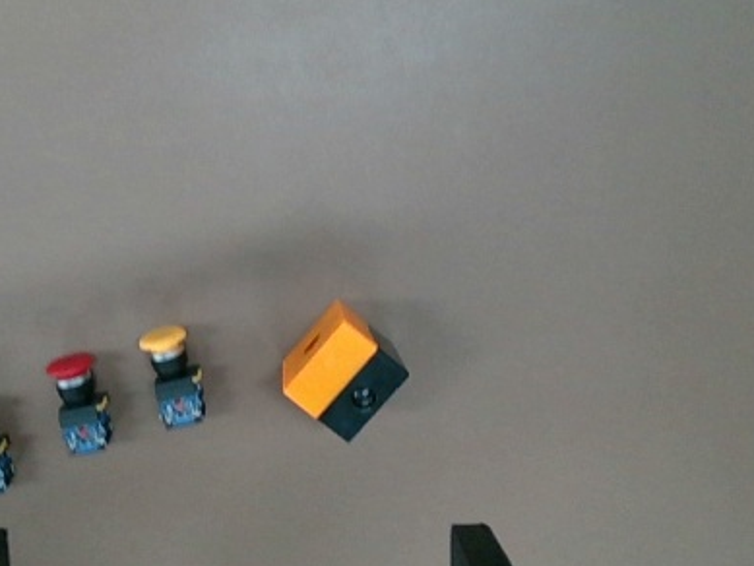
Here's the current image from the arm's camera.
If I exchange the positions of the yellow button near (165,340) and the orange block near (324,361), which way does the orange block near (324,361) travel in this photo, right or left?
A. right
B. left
B.
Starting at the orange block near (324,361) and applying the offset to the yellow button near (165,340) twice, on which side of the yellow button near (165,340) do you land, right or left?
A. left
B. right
A.
